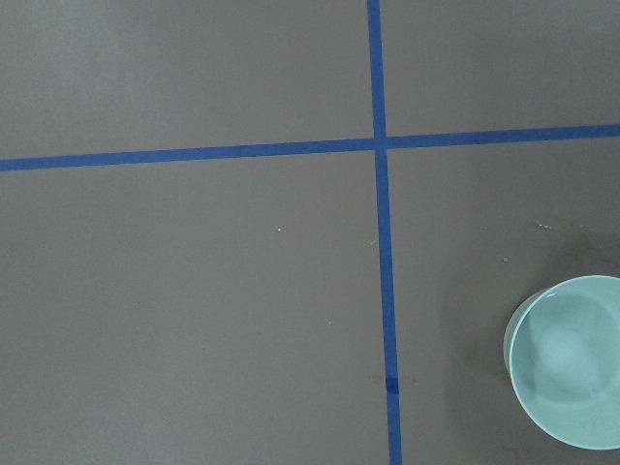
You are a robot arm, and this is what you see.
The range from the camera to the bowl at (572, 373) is 35.5 cm.
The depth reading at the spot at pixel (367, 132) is 37.4 cm.
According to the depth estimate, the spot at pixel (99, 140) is 38.9 cm from the camera.
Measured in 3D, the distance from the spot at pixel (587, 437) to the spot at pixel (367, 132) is 28.4 cm.
